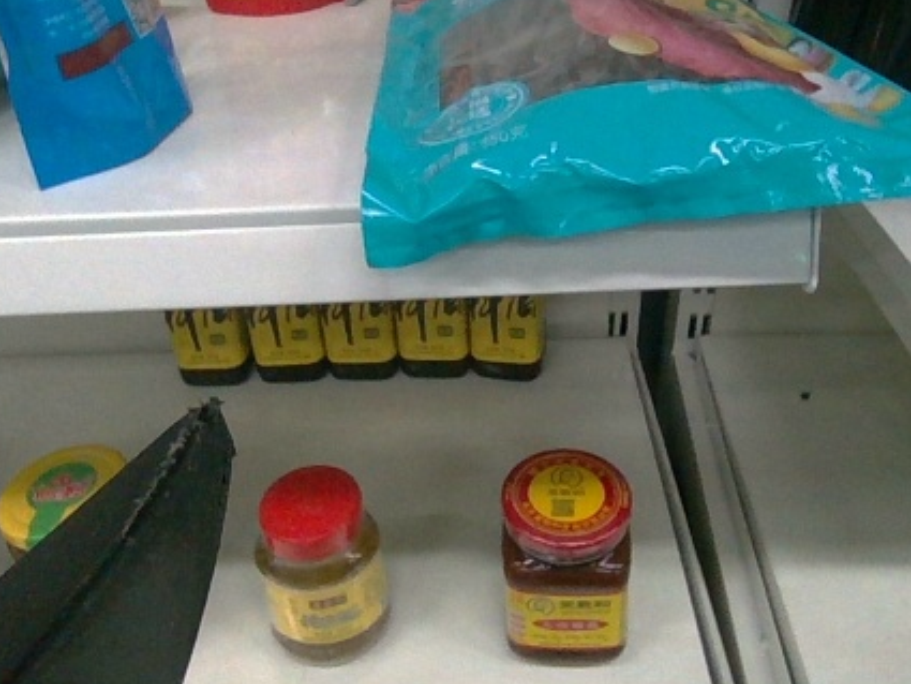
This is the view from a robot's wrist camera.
How far sideways must you move the gripper to be aligned with the teal snack bag seen at (633, 88)?
Answer: Approximately 0.040 m right.
How far back from the lens is the teal snack bag seen at (633, 88)?
Answer: 0.305 m, roughly.
